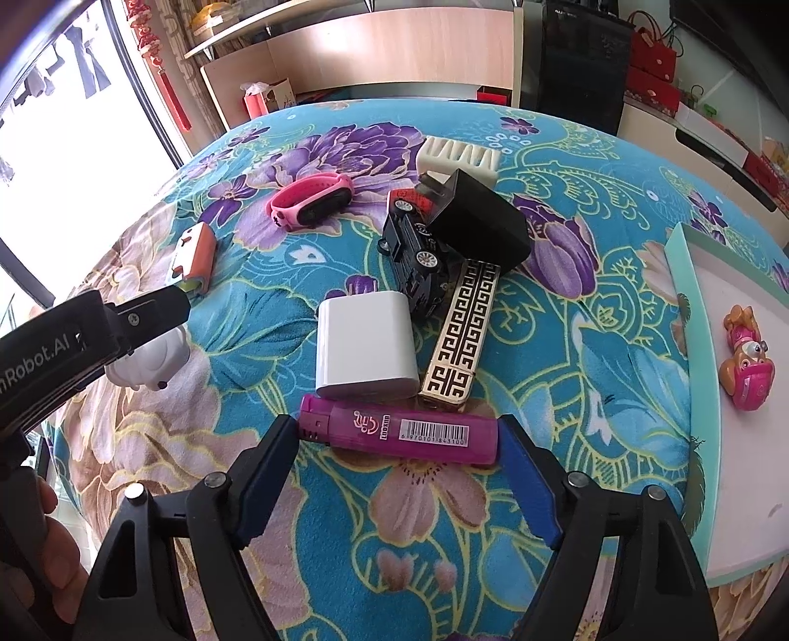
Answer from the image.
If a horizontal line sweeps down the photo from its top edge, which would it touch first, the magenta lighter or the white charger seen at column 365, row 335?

the white charger

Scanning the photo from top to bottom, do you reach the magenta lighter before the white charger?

no

